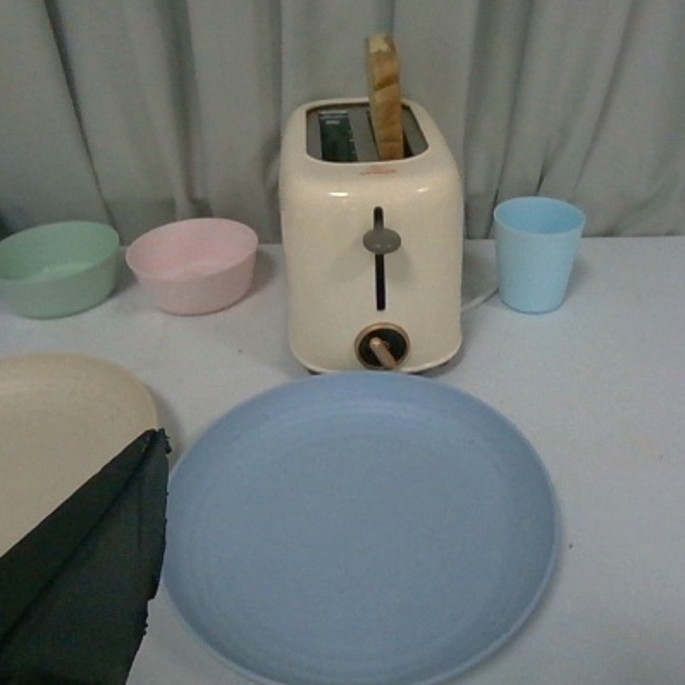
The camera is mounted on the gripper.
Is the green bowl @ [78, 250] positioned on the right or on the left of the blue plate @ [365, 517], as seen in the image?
left
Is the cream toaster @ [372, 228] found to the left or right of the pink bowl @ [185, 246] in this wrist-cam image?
right
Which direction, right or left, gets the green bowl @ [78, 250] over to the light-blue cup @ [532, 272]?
right
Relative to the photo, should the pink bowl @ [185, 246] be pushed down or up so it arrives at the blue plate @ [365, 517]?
down
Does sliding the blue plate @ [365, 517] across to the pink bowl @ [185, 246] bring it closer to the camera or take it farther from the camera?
farther
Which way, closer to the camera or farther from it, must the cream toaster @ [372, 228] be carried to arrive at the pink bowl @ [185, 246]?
farther
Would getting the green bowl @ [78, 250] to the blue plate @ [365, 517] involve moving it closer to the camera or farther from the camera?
closer
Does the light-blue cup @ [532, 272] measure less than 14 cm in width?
yes
